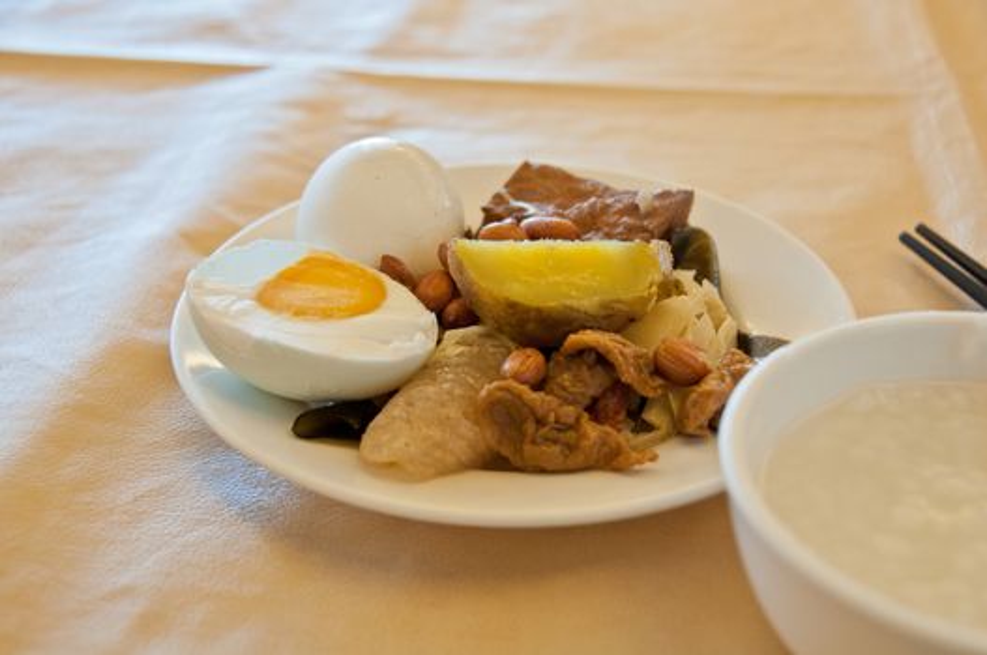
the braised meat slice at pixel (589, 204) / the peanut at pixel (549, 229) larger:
braised meat slice
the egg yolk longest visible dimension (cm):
3.1
